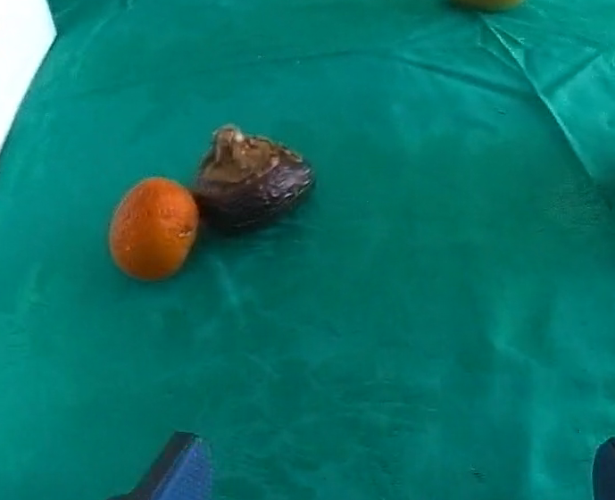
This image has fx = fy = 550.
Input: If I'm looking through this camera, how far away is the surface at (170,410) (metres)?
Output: about 0.146 m
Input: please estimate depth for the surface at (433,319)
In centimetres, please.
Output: about 15.6 cm
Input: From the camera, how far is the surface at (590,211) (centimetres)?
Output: about 17.8 cm
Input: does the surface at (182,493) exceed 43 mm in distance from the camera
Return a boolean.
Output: true
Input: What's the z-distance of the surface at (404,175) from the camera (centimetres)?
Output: about 19.9 cm
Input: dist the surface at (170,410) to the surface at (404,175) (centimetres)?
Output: about 11.5 cm
